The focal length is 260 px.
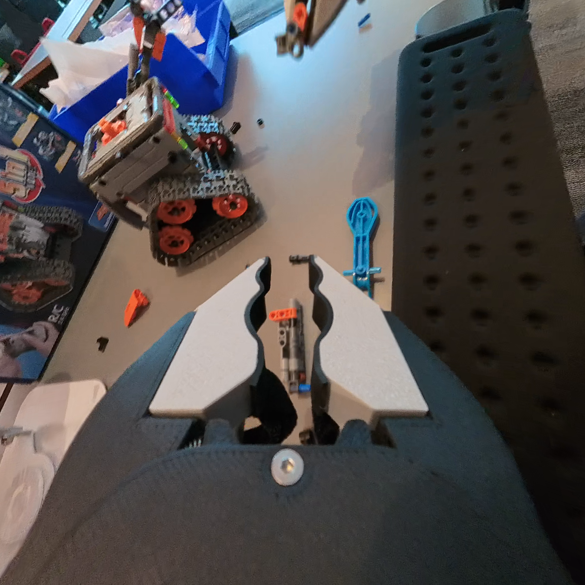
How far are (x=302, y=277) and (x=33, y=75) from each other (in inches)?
101.83

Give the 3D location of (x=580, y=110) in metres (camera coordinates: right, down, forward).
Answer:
(1.020, -0.648, 0.918)

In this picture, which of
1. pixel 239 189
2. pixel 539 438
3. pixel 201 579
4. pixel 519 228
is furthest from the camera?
pixel 239 189

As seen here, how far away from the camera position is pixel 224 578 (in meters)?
0.038

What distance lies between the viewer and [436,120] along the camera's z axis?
0.207m

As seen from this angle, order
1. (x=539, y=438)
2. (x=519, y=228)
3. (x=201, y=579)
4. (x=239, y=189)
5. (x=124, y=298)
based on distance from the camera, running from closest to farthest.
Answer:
1. (x=201, y=579)
2. (x=539, y=438)
3. (x=519, y=228)
4. (x=239, y=189)
5. (x=124, y=298)

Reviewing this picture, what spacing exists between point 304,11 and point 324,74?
219mm

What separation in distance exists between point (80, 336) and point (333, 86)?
0.448 metres

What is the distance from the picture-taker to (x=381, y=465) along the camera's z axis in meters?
0.050

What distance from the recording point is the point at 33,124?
1.028 feet

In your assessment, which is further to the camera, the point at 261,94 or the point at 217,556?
the point at 261,94

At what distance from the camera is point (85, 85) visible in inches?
14.17

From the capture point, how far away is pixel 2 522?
0.867 feet

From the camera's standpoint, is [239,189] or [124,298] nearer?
[239,189]

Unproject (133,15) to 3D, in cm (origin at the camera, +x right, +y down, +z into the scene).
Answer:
(-13.0, -22.7, 20.5)

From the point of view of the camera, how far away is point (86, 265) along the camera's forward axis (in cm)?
37.5

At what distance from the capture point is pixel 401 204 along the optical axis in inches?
7.84

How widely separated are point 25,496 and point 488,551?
41.0cm

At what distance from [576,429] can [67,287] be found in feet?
1.659

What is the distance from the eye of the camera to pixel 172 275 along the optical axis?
30.8 cm

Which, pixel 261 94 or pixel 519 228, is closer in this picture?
pixel 519 228

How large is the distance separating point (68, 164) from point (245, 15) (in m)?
3.108

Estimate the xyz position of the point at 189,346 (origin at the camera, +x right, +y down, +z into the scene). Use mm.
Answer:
(-32, 16, 80)
